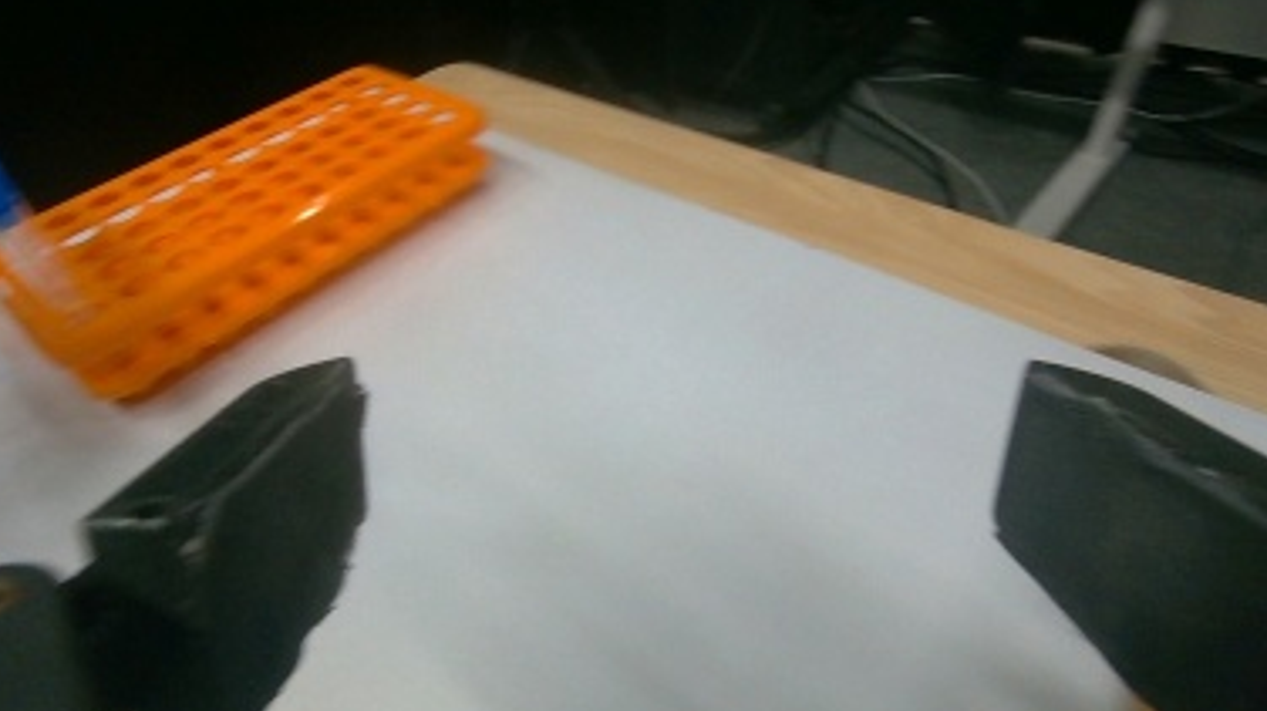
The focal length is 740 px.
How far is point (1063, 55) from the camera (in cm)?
180.9
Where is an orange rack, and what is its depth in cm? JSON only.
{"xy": [207, 237], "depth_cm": 34.5}
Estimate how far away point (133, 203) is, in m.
0.37
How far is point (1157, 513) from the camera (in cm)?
6.8
